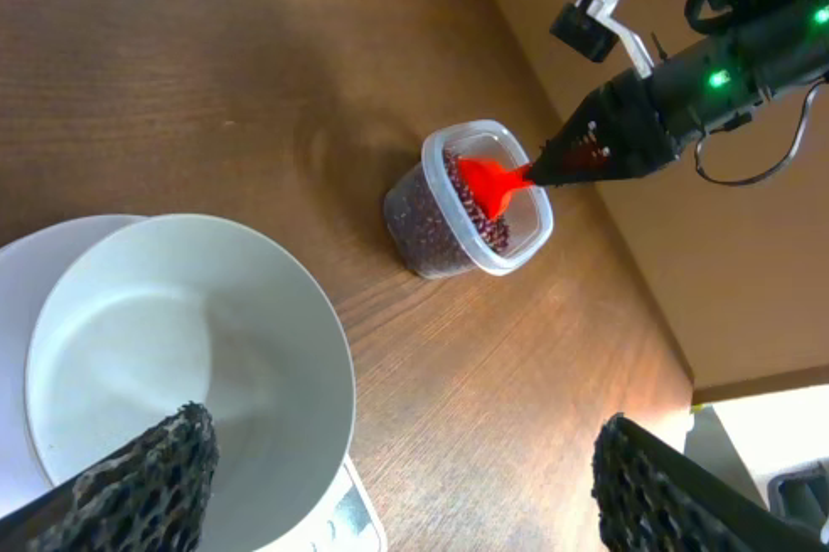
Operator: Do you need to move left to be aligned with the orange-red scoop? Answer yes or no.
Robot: no
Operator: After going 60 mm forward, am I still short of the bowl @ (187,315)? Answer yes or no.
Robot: yes
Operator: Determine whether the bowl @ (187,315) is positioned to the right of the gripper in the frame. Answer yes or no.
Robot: no
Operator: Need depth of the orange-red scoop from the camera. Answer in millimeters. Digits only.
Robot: 454
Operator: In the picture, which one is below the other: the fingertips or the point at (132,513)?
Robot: the point at (132,513)
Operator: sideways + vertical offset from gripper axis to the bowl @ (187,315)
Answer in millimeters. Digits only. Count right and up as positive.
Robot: (-97, -55)
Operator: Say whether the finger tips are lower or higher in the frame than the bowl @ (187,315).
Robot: lower
